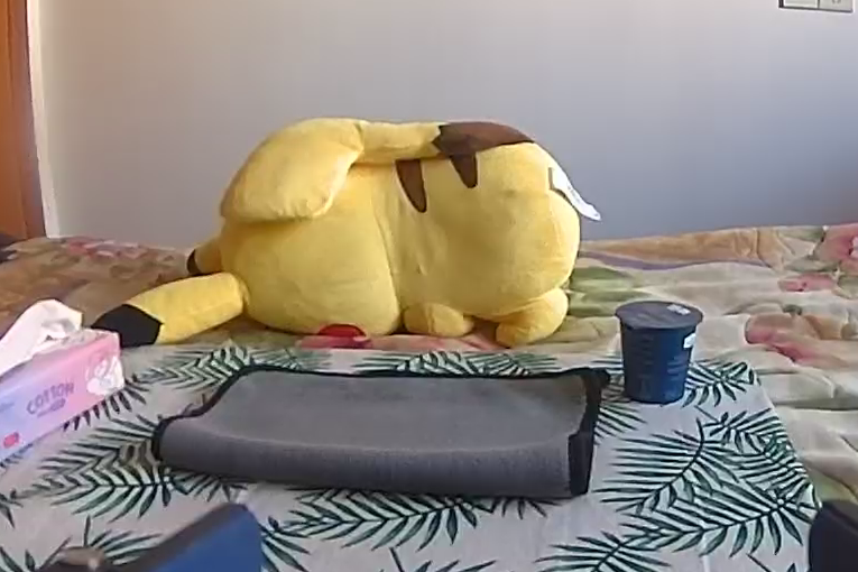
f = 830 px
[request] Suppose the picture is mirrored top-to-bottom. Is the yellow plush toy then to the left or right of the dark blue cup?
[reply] Left.
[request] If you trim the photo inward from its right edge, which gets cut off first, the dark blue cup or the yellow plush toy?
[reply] The dark blue cup.
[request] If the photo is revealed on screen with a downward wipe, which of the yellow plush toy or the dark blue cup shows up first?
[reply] The yellow plush toy.
